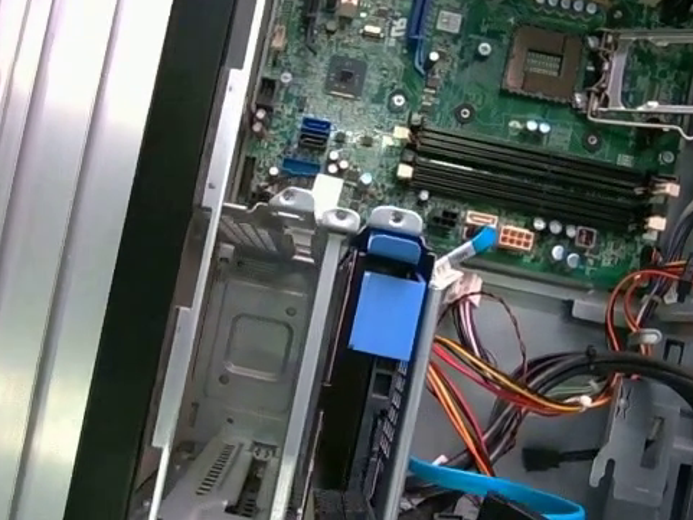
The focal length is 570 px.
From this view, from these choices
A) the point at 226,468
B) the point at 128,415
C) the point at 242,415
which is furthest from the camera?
the point at 242,415

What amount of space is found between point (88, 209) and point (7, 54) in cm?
11.0

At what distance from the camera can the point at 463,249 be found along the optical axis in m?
0.28

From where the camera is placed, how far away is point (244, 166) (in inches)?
12.80

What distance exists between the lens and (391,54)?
1.113 ft

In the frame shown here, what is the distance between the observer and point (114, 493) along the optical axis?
0.529 feet

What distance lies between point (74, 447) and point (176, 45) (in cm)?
26.5

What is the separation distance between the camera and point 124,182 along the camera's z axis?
0.34 meters

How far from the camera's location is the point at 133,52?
0.35 metres

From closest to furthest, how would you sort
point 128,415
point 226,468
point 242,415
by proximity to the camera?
point 128,415
point 226,468
point 242,415

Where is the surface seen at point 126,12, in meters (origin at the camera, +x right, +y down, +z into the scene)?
(-0.137, -0.154, 0.353)

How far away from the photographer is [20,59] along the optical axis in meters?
0.34

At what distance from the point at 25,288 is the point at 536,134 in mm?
319

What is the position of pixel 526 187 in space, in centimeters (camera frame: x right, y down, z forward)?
(10.1, -4.0, 33.3)

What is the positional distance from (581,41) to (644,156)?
0.248 ft

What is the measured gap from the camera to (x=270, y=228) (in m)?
0.24

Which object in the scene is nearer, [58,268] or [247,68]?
[247,68]

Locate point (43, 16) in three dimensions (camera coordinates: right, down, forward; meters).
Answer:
(-0.188, -0.151, 0.348)

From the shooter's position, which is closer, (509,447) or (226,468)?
(226,468)

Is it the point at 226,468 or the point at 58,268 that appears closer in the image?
the point at 226,468

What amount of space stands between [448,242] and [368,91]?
9.9 cm

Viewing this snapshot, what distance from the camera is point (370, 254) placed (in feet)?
0.63

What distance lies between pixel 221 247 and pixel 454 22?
0.19m
